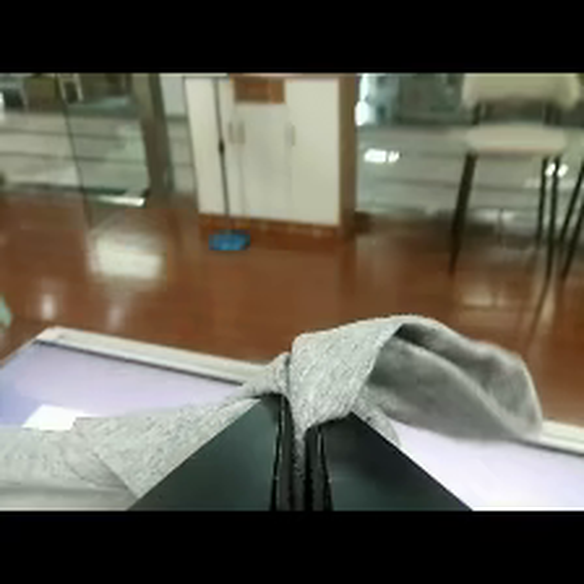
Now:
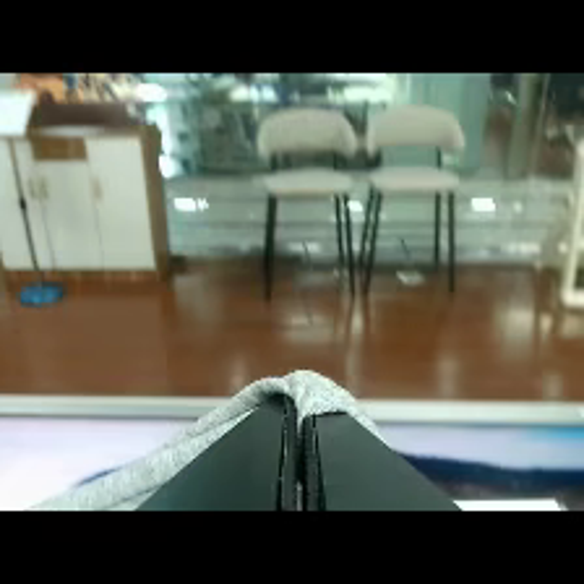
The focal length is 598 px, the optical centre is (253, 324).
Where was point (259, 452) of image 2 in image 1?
on the gripper
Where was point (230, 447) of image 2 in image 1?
on the gripper
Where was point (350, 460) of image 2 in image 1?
on the gripper
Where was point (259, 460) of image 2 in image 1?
on the gripper
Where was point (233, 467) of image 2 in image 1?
on the gripper
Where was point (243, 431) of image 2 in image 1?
on the gripper
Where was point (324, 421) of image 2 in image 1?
on the gripper
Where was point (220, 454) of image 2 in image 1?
on the gripper
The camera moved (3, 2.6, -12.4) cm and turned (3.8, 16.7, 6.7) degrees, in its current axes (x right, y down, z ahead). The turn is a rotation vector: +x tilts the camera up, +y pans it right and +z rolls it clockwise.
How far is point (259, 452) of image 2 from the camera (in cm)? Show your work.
Match in image 1: it moves with the camera, so can't triangulate
Estimated depth ≈ 12.7 cm
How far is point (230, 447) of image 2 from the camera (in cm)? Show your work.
Match in image 1: it moves with the camera, so can't triangulate
Estimated depth ≈ 12.8 cm
